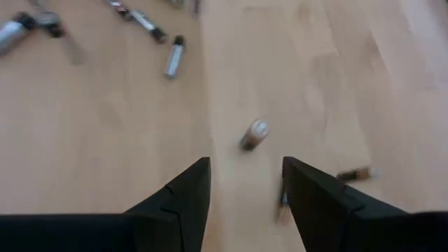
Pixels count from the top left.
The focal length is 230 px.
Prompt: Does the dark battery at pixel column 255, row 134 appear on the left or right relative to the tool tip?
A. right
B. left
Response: A. right

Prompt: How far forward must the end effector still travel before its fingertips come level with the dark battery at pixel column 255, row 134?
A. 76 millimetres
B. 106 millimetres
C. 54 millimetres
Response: C. 54 millimetres

